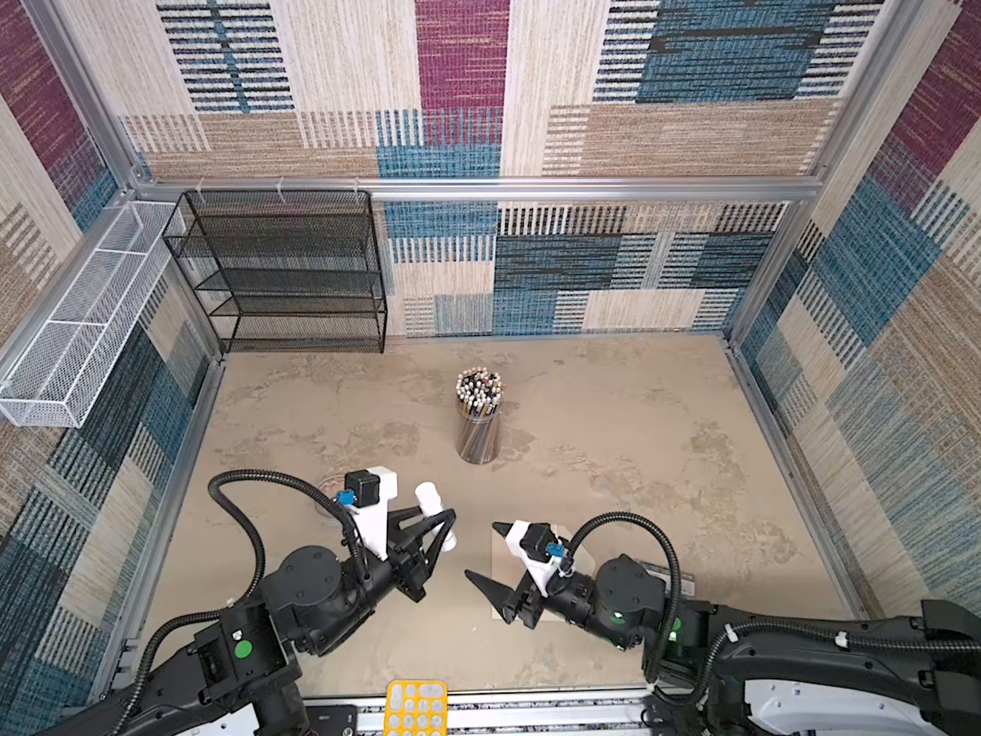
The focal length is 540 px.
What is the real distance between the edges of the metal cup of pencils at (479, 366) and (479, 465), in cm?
20.0
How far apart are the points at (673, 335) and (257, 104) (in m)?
0.97
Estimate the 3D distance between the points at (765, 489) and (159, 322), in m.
1.18
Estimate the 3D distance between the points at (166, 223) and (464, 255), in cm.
53.3
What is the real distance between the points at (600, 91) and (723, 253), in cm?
44.6
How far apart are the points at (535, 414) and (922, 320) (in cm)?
62.1
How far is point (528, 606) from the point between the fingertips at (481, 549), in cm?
10.7
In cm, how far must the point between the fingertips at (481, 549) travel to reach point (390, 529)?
15.8
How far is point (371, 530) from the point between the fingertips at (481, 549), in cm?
19.8
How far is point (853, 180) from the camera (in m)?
0.89
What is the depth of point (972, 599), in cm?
70.4
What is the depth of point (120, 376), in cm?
92.5
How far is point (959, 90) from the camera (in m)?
0.70
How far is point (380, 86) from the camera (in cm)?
83.6
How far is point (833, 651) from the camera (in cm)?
48.8
